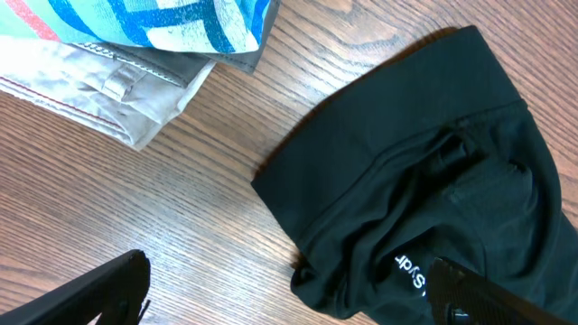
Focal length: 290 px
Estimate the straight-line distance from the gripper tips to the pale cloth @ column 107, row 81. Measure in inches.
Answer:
5 in, roughly.
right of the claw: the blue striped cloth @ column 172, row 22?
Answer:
nope
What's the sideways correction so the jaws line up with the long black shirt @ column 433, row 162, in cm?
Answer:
10 cm right.
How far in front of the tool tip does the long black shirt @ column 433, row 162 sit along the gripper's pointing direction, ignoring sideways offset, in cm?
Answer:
Looks like 11 cm.
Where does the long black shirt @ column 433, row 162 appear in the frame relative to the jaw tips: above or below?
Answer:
In the frame, the long black shirt @ column 433, row 162 is above the jaw tips.
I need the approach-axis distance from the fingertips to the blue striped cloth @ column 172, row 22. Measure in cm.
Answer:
The blue striped cloth @ column 172, row 22 is 5 cm ahead.
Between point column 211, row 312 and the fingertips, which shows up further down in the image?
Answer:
In the image, point column 211, row 312 appears further down.
